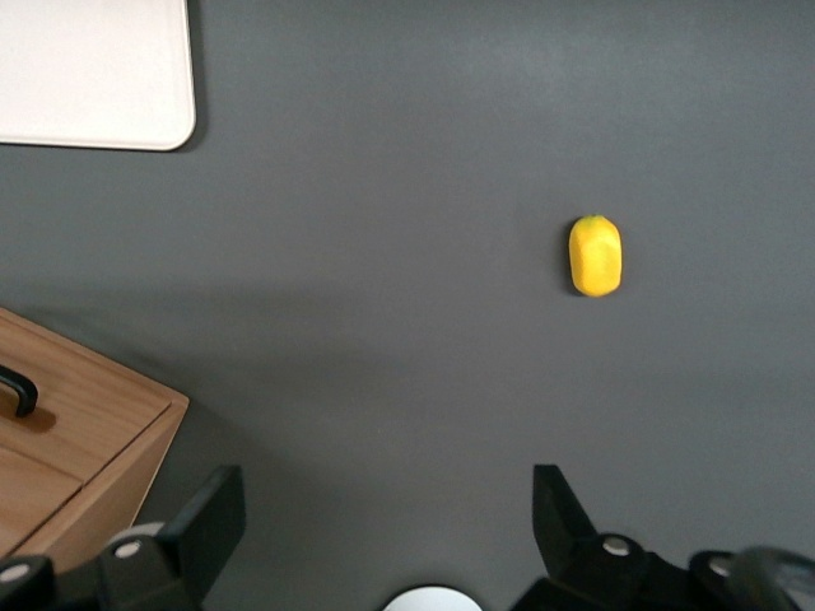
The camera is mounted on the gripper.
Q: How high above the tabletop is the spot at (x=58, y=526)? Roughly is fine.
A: 21 cm
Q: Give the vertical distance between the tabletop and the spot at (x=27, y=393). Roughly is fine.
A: 13 cm
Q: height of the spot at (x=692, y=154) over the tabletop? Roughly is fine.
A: 0 cm
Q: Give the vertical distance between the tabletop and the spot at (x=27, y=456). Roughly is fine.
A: 17 cm
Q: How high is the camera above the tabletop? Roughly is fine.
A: 50 cm
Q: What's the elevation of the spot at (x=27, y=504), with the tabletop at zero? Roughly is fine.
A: 20 cm
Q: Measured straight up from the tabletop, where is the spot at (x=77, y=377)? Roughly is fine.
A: 5 cm
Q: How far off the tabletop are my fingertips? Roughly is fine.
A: 37 cm
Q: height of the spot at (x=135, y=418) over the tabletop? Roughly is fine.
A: 7 cm
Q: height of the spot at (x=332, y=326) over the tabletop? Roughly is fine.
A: 0 cm
